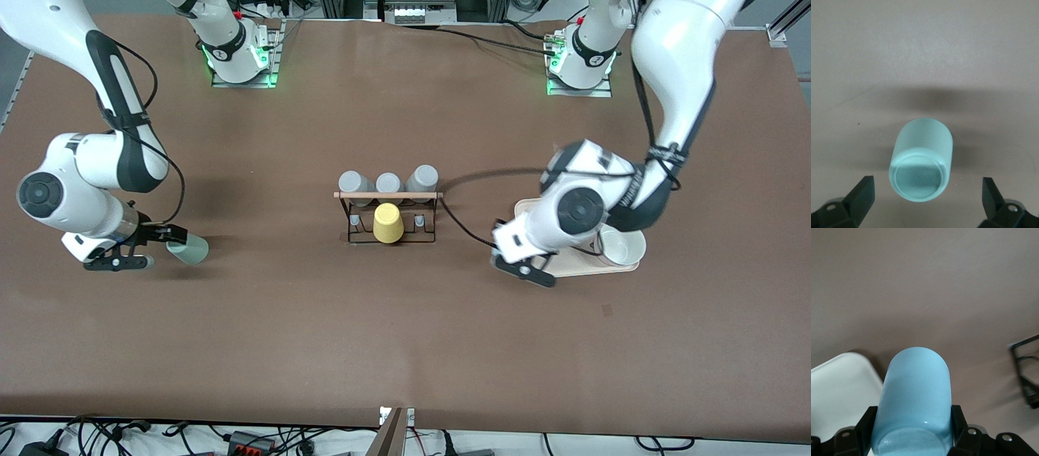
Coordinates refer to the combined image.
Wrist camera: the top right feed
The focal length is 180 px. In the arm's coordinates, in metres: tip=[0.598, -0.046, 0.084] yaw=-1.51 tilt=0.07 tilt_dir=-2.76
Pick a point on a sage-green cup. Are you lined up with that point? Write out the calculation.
Sage-green cup: pixel (922, 159)
Going straight down, the gripper lands at: (930, 176)
Offset right in the picture ≈ -0.007 m
Offset up in the picture ≈ 0.017 m
Picture right, in the arm's axes = (cos(yaw), sin(yaw)) = (cos(-1.51), sin(-1.51)) = (0.061, -0.998)
Picture up, in the arm's axes = (-sin(yaw), cos(yaw)) = (0.998, 0.061)
Move = offset right · picture right + offset up · picture up = -0.007 · (0.061, -0.998) + 0.017 · (0.998, 0.061) = (0.017, 0.008) m
Goal = tip + move = (0.598, -0.046) + (0.017, 0.008) = (0.615, -0.038) m
Distance to move = √(0.017² + 0.008²) = 0.019 m
Lined up (within 0.02 m)? 0.019 < 0.02, so yes
